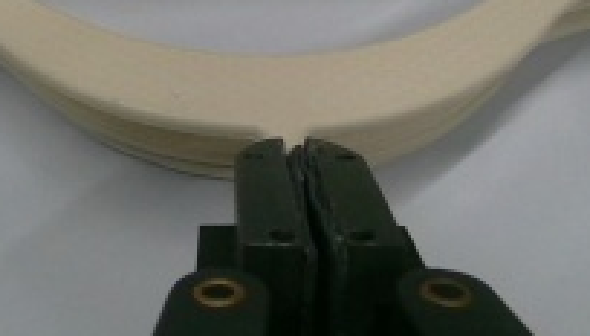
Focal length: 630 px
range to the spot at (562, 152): 15.0 cm.
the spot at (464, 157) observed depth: 14.7 cm.
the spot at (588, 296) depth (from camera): 13.5 cm.
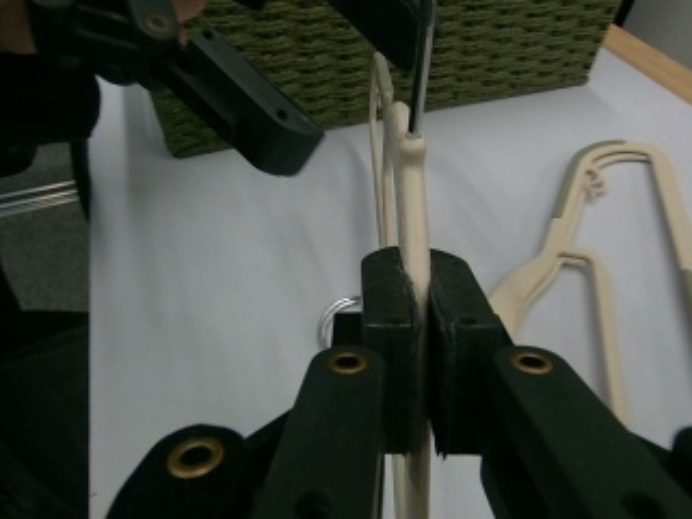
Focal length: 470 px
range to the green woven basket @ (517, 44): 37.0 cm.
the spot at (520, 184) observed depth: 33.0 cm.
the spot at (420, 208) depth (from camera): 10.3 cm.
